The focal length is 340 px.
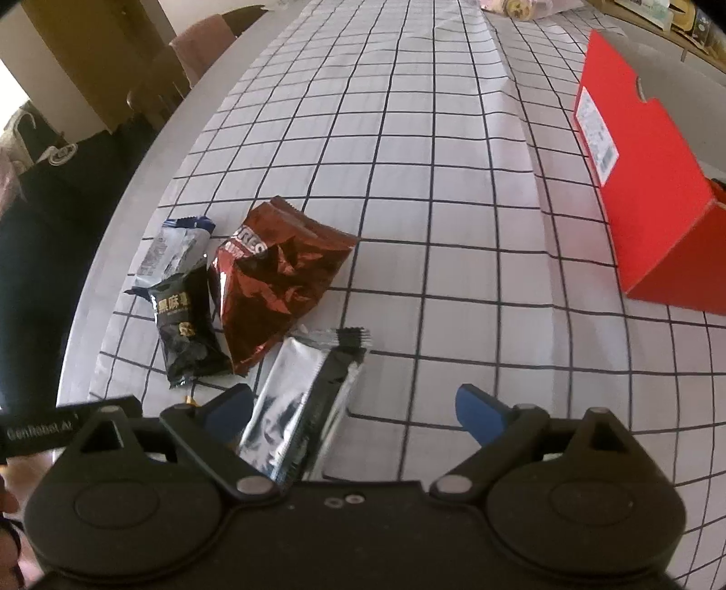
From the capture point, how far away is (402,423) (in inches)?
6.90

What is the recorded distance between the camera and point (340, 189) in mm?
247

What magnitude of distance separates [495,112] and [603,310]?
0.199 meters

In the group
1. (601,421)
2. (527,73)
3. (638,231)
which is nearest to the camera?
(601,421)

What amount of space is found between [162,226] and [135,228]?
0.063m

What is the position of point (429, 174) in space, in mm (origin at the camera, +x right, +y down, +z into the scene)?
(55, -103, 239)

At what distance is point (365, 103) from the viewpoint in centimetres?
29.0

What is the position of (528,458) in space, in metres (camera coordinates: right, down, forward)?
(0.041, 0.035, 0.068)

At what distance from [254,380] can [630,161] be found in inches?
11.37

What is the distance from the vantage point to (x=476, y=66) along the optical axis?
295 mm

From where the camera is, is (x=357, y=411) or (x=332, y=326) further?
(x=332, y=326)

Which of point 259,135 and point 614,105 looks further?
point 259,135

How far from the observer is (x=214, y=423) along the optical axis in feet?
0.298

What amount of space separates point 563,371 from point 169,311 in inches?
9.44

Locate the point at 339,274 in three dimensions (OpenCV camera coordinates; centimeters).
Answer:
(-1.2, -2.3, 21.8)

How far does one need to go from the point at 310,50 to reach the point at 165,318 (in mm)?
420

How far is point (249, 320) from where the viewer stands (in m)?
0.180

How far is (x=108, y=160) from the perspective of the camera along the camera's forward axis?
49.7 cm

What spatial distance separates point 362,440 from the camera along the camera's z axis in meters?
0.175

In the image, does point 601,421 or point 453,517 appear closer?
point 453,517

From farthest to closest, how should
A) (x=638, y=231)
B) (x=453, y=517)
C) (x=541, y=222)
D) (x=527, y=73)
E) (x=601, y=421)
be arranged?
(x=527, y=73) > (x=541, y=222) > (x=638, y=231) > (x=601, y=421) > (x=453, y=517)

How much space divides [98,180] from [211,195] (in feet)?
1.514

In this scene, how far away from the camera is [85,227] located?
0.481 metres
